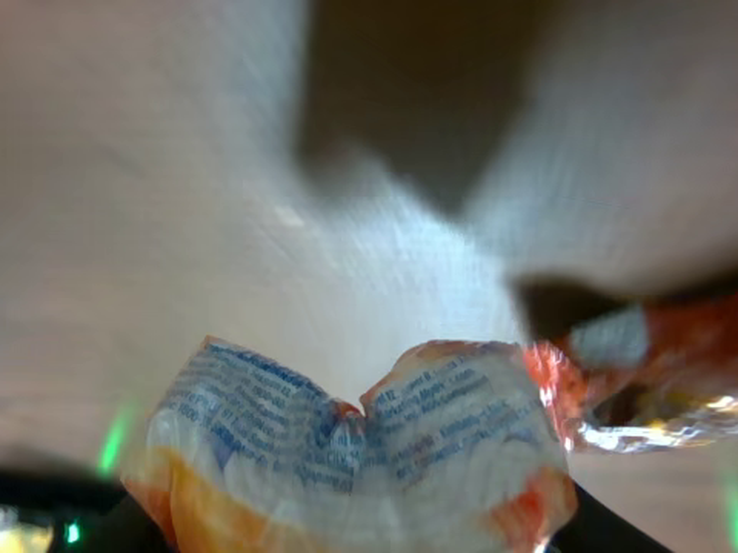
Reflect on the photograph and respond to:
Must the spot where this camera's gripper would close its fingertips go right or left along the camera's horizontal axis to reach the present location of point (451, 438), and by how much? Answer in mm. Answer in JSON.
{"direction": "right", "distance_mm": 17}

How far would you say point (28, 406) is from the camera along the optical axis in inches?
10.28

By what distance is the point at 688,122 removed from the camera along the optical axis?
0.084 meters

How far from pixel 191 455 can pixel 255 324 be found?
0.095 m

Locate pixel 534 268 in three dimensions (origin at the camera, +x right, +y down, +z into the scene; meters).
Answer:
(0.038, -0.002, 0.118)

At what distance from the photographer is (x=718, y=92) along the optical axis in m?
0.079

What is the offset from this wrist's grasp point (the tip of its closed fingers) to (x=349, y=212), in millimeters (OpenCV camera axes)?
(2, -49, 16)

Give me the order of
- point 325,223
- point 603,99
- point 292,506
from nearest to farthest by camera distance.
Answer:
point 292,506 → point 603,99 → point 325,223

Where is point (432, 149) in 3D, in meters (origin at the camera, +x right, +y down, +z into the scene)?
(0.012, -0.024, 0.095)

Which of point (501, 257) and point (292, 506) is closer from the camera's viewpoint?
point (292, 506)

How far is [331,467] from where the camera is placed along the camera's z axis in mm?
66

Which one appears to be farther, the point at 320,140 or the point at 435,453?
the point at 320,140

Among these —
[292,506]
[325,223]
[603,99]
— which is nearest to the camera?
[292,506]

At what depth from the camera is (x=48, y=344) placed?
19.2cm

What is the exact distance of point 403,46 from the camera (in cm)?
7.9

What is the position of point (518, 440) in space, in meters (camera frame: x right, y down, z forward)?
(0.018, 0.020, 0.063)

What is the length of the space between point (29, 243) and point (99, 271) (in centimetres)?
2.0

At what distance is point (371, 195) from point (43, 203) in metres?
0.084

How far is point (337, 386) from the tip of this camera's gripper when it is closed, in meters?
0.090

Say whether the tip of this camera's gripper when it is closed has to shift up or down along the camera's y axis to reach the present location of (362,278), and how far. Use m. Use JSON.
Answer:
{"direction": "up", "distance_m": 0.034}

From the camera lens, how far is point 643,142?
0.288 ft

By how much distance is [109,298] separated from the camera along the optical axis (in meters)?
0.155

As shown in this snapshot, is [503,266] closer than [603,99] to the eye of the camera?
No

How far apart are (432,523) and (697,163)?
0.076m

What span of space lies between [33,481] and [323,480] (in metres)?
0.498

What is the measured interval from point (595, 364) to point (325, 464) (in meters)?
0.082

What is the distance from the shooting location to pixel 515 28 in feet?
0.245
